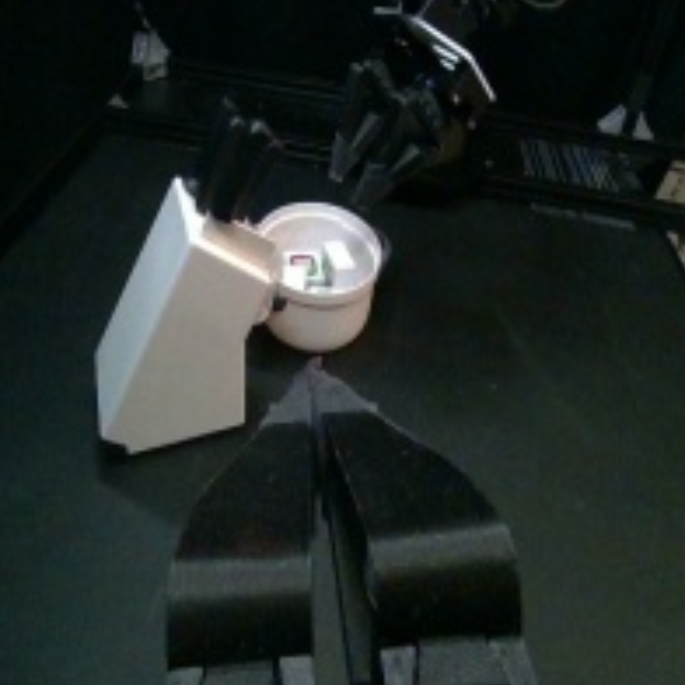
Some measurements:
(1) Next: the spot at (117, 424) or the spot at (431, 606), which is closer to the camera?
(A) the spot at (117, 424)
(B) the spot at (431, 606)
Solution: (B) the spot at (431, 606)
(2) Give me the range from the camera to the spot at (253, 658).
(A) 2.1 cm
(B) 3.9 cm
(C) 7.1 cm
Solution: (C) 7.1 cm
(3) Depth estimate for the spot at (260, 641), please.
(A) 4.0 cm
(B) 7.1 cm
Solution: (B) 7.1 cm
